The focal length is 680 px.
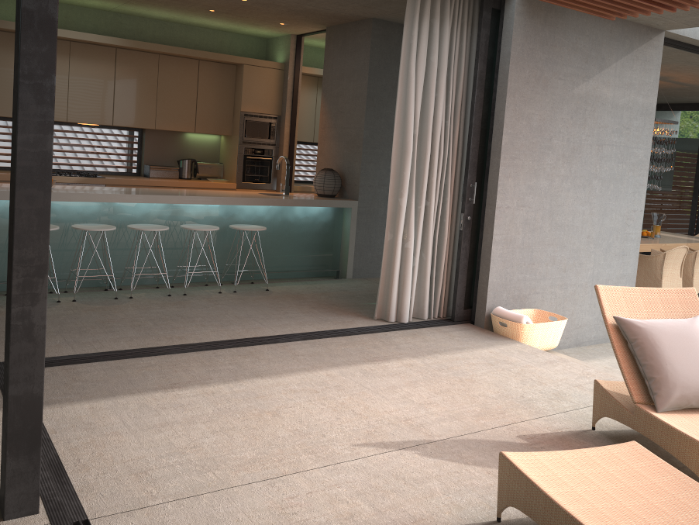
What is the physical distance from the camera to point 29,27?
2.37 meters

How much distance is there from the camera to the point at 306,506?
9.69 feet

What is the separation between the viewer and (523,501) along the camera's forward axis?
275cm

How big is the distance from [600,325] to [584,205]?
132cm

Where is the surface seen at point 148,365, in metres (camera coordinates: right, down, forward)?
(-1.31, 0.67, 4.54)

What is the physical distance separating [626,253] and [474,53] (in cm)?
275

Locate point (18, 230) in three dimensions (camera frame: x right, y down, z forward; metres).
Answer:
(-1.19, -0.12, 2.48)

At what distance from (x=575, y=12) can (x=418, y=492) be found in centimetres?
478

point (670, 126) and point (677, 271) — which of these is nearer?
point (677, 271)

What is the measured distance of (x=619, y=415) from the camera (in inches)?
148

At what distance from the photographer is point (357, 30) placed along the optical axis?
25.2 ft

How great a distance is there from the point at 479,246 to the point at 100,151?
5299 millimetres

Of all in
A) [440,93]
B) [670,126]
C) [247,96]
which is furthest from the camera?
[670,126]

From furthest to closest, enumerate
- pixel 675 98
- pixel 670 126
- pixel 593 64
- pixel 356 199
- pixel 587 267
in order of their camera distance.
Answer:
pixel 670 126 > pixel 675 98 > pixel 356 199 > pixel 587 267 > pixel 593 64

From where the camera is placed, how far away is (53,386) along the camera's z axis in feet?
13.3

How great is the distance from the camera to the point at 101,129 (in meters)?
8.80

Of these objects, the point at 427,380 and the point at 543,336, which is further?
the point at 543,336

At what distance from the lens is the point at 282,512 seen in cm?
290

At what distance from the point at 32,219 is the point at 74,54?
20.5 ft

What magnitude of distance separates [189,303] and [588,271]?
3.88 meters

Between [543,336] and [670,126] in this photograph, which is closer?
[543,336]

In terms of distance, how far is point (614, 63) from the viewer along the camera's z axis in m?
6.52

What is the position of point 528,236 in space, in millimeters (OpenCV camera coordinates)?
(1642, -244, 6268)
